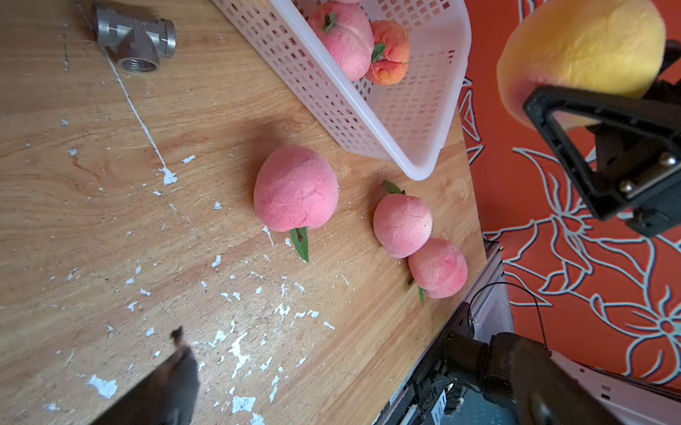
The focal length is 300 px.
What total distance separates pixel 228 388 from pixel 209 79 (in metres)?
0.251

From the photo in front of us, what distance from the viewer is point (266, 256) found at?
29.8cm

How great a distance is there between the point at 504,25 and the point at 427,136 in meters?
0.420

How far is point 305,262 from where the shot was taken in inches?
12.97

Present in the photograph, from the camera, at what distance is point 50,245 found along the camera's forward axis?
0.193 m

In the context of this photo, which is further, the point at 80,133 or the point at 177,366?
the point at 80,133

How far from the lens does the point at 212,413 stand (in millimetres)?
263

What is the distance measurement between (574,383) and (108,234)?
0.259 m

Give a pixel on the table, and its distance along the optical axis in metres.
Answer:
(48,209), 0.192 metres

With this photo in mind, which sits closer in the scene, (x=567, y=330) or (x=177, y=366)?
(x=177, y=366)

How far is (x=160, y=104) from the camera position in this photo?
233 mm

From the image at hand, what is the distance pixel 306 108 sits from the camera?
0.319 metres

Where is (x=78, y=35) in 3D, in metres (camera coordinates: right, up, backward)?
(-0.176, 0.112, -0.198)

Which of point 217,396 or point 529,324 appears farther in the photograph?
point 529,324

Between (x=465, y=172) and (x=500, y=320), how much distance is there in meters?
0.355

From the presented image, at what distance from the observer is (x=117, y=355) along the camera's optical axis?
218mm

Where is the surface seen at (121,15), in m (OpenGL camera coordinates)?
(-0.146, 0.124, -0.196)

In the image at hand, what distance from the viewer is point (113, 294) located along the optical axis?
0.216 metres
